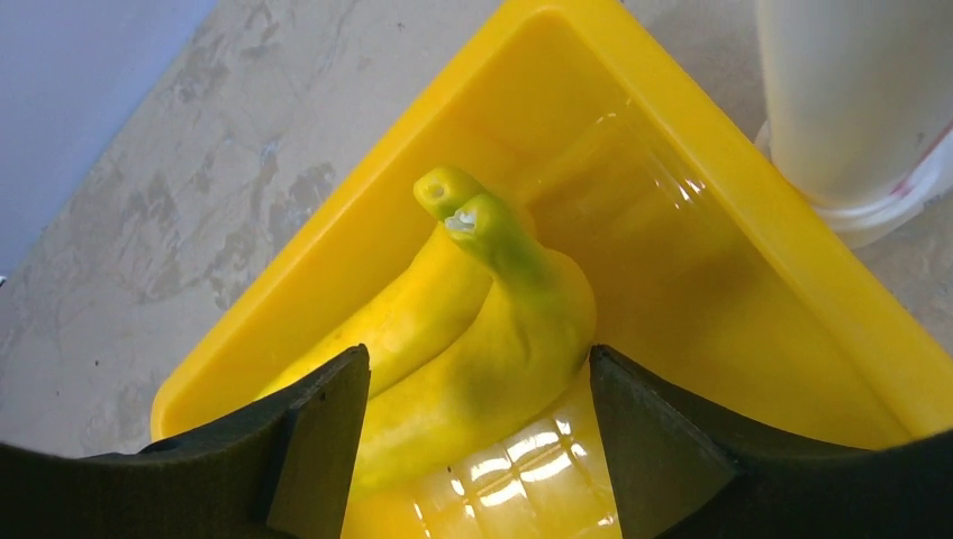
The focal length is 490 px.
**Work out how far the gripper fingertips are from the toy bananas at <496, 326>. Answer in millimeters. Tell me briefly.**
approx 16 millimetres

